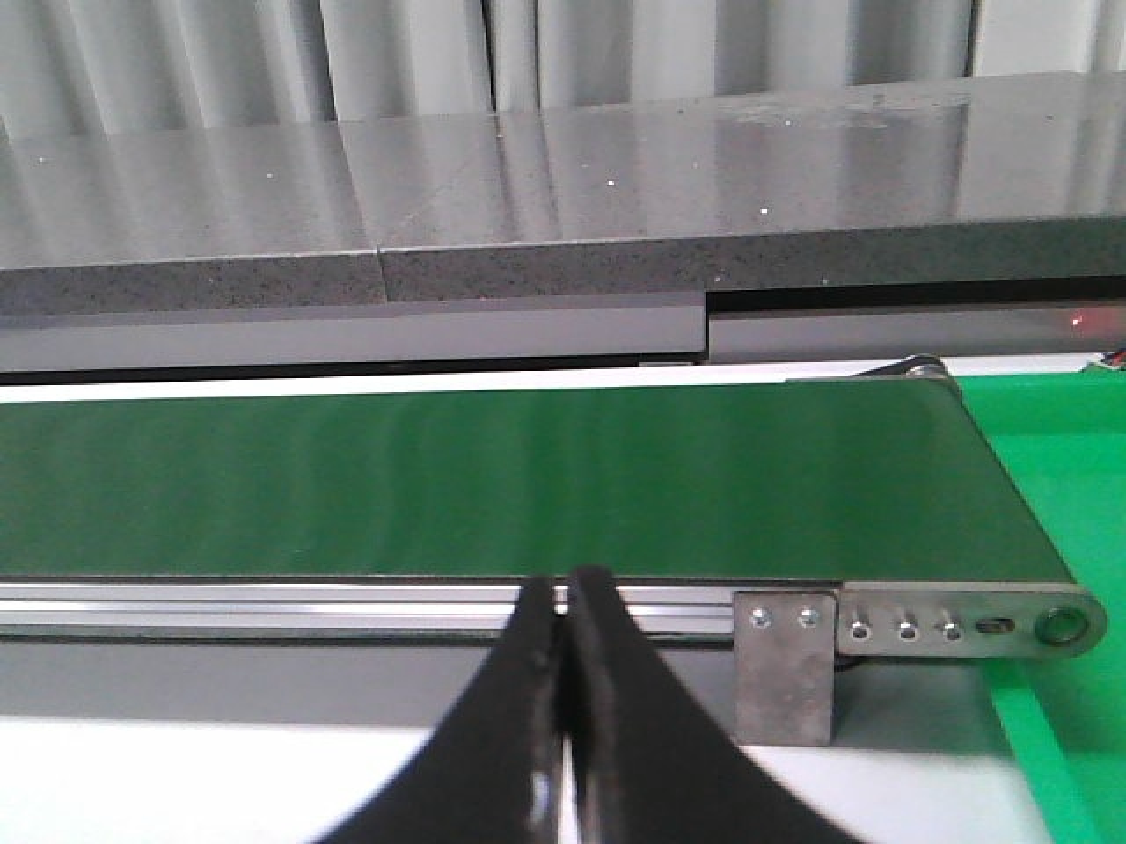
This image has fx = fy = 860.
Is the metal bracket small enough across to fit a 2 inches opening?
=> yes
